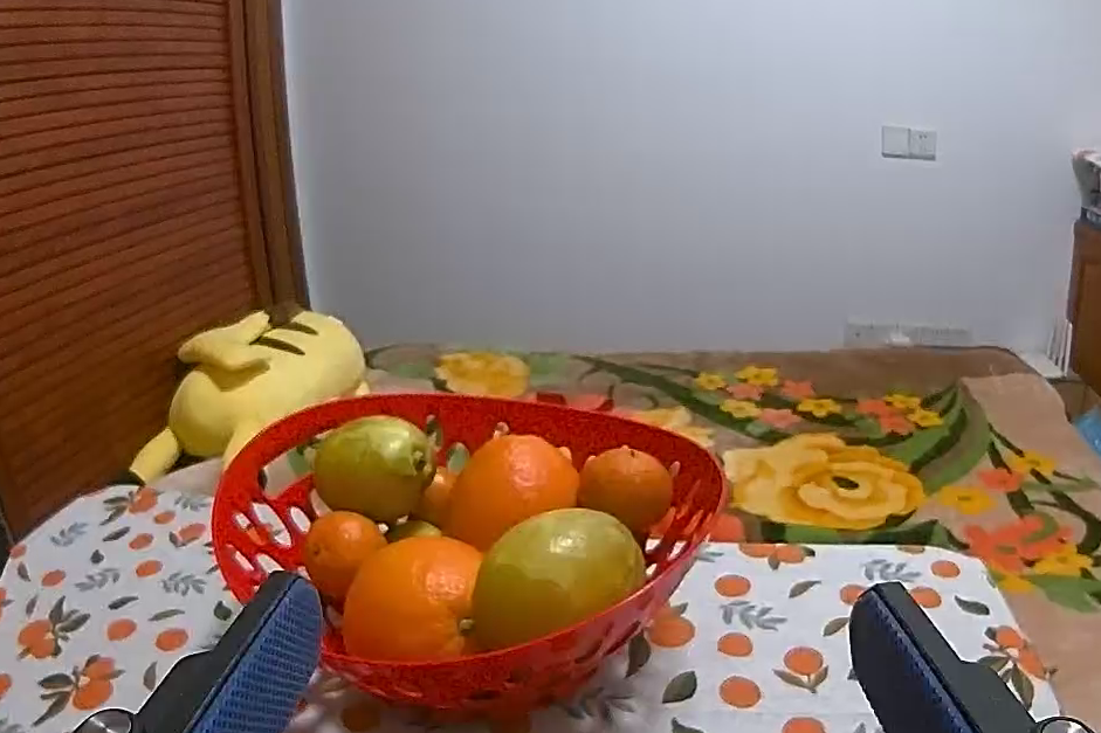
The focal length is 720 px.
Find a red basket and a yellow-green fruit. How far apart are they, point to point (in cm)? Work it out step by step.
Red basket: at (256, 533), depth ≈ 33.8 cm
Yellow-green fruit: at (556, 569), depth ≈ 25.5 cm
Difference across the image ≈ 15.8 cm
Depth difference = 33.8 - 25.5 = 8.3 cm
Total distance = √(difference across the image² + depth difference²) = √(15.8² + 8.3²) = 17.8 cm
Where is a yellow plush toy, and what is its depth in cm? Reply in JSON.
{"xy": [256, 370], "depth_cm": 104.6}
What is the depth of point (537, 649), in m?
0.232
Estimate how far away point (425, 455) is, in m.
0.371
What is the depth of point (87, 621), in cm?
35.9
